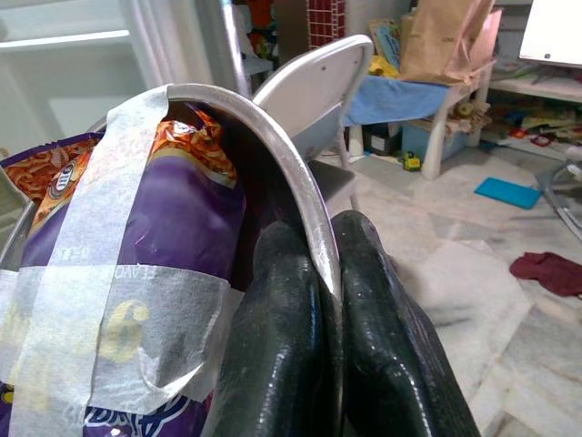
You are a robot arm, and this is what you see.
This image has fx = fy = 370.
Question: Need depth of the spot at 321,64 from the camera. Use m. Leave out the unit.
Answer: 0.605

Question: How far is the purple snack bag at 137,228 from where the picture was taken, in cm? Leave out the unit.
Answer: 10.0

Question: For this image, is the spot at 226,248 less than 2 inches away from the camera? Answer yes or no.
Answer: no

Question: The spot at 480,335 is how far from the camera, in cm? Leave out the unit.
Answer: 95.4

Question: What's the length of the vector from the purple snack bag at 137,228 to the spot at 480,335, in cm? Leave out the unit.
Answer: 105.4

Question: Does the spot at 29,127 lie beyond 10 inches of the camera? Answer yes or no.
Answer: yes

